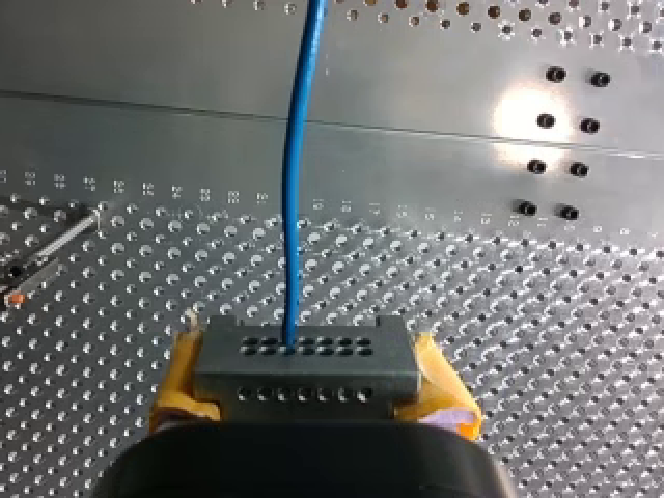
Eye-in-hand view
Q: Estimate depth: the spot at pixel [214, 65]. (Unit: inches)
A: Looks like 16.2in.
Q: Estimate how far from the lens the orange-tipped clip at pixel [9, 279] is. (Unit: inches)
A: Approximately 11.9in.
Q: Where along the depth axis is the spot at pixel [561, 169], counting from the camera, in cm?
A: Somewhere near 44.5cm.
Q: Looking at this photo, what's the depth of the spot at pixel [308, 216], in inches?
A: About 17.4in from the camera.
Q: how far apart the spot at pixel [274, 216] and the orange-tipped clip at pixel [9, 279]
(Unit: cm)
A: About 18.8cm, straight-line.
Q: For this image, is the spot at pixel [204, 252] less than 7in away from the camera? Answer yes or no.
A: no
